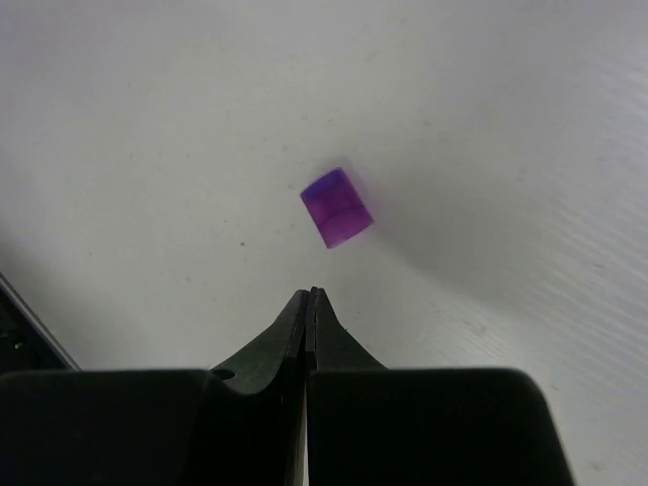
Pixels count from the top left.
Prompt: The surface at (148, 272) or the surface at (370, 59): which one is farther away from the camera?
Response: the surface at (148, 272)

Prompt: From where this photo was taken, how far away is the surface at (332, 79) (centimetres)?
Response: 18.8 cm

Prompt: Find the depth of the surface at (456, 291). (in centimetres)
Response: 17.6 cm

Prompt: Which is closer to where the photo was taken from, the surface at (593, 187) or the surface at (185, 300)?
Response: the surface at (593, 187)

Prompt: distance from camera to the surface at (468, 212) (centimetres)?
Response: 16.8 cm

